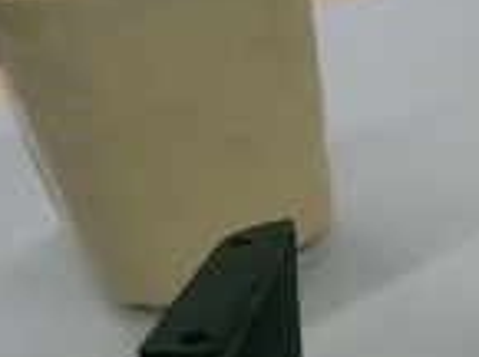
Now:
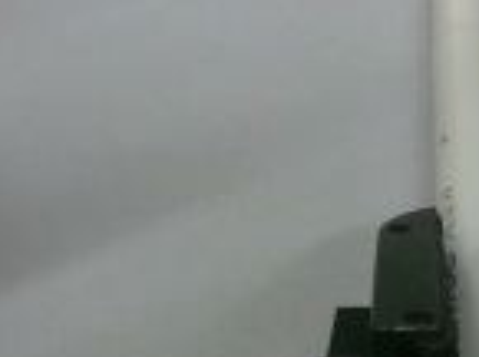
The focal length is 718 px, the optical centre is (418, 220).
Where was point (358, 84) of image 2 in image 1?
out of view
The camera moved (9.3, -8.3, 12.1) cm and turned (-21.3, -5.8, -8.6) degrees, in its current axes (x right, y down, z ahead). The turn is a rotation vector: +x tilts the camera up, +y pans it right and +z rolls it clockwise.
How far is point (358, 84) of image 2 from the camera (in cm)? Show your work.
Same point in image 1: out of view, so can't triangulate
Depth by eye: about 13.7 cm
